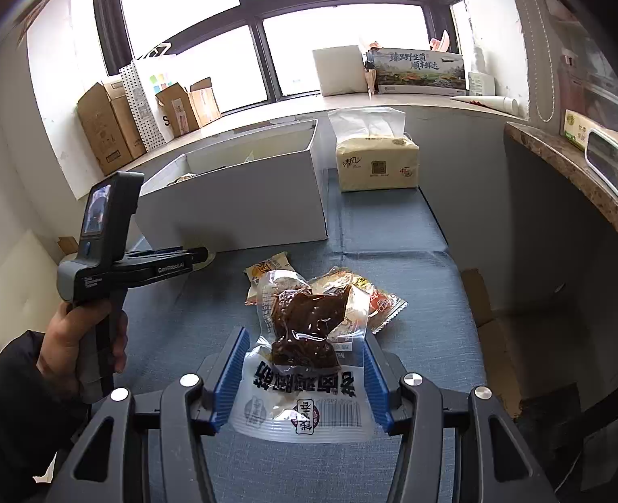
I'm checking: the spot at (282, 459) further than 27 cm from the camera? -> no
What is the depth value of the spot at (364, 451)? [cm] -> Maybe 12.9 cm.
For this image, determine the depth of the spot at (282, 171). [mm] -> The spot at (282, 171) sits about 262 mm away.
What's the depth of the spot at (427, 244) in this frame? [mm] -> Somewhere near 278 mm.
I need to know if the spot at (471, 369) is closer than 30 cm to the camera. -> yes
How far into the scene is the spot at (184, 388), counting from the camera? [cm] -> It's about 6.4 cm away.
